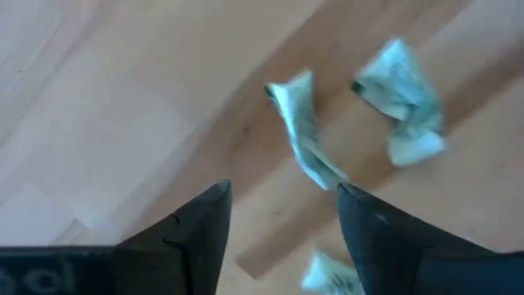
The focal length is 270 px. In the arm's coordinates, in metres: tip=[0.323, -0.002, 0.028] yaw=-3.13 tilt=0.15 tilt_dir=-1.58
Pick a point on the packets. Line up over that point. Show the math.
Packets: pixel (307, 139)
Going straight down, the gripper lands at: (283, 175)
Gap right in the picture ≈ 0.009 m
Gap up in the picture ≈ 0.021 m
Picture right, in the arm's axes = (cos(yaw), sin(yaw)) = (cos(-3.13), sin(-3.13)) = (-1.000, -0.012)
Picture up, in the arm's axes = (-sin(yaw), cos(yaw)) = (0.012, -1.000)
Move = gap right · picture right + gap up · picture up = 0.009 · (-1.000, -0.012) + 0.021 · (0.012, -1.000) = (-0.009, -0.021) m
Goal = tip + move = (0.323, -0.002) + (-0.009, -0.021) = (0.314, -0.023) m
Length of the move = √((-0.009)² + (-0.021)²) = 0.023 m
Lined up already (within 0.02 m)? 0.023 ≥ 0.02, so no
